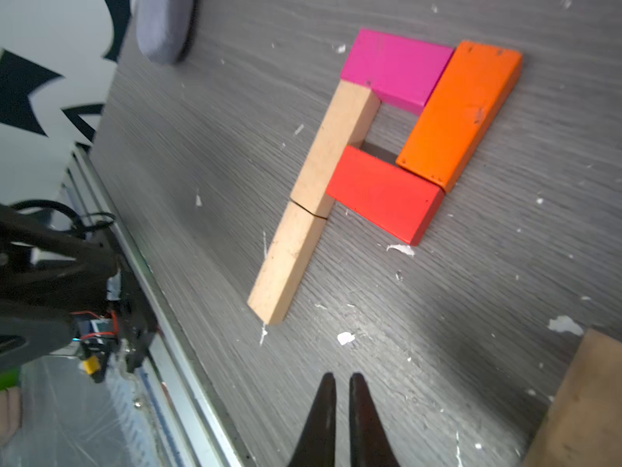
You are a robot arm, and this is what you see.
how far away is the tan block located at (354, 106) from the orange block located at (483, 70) 6.8 centimeters
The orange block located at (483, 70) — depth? 11.8 centimeters.
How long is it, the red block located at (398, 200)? I'd guess 6.2 centimeters.
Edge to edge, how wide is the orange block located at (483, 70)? I'd put it at 3.0 centimeters.
